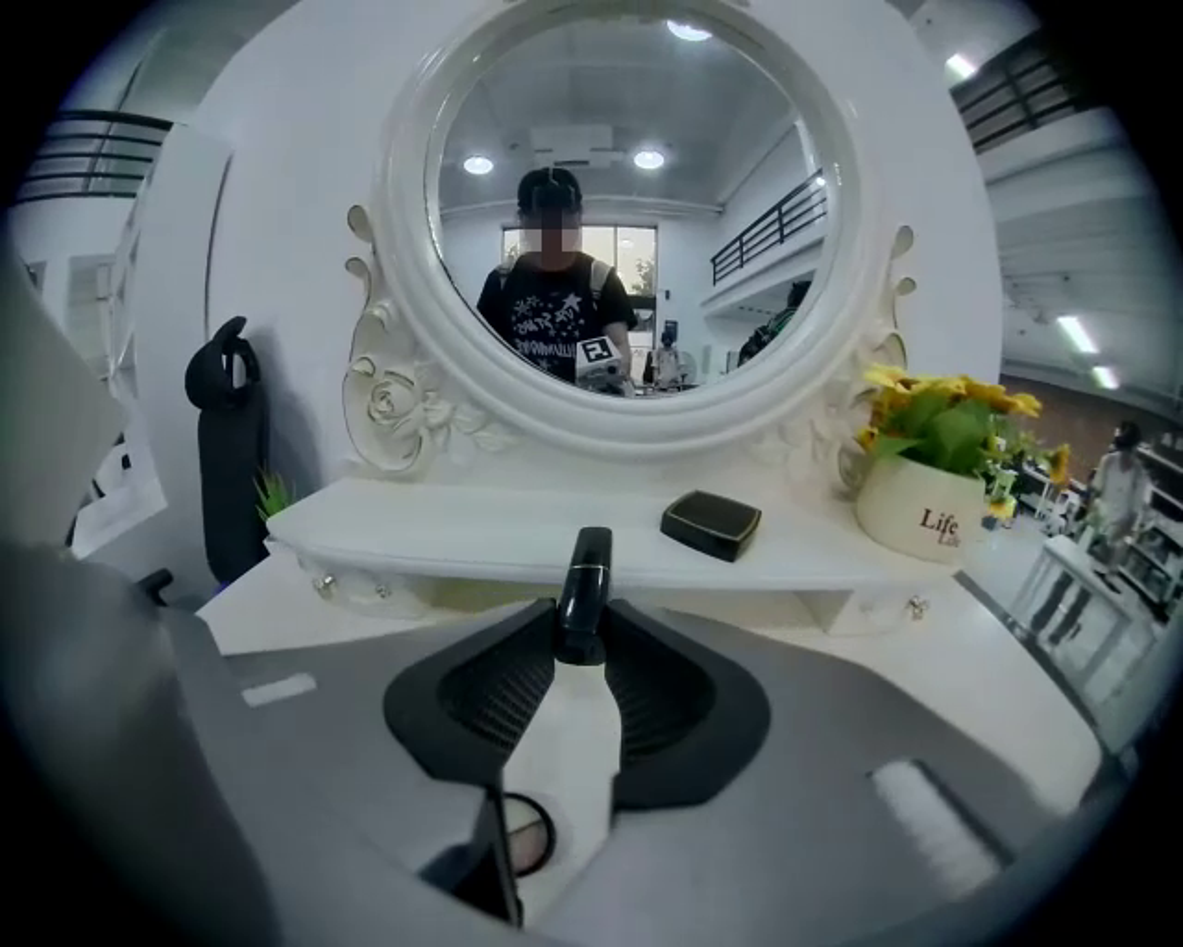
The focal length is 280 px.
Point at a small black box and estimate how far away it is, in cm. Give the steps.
Pixel: (712, 524)
Endpoints: (667, 508), (751, 538)
Apparent span = √((751 - 667)² + (538 - 508)²) = 89 px
True span ≈ 6.6 cm
Depth = focal length · true span / apparent span = 280 · 6.6 / 89 = 20.8 cm
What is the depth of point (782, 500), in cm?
26.1
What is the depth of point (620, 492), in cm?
27.7
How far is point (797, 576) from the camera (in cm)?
16.1
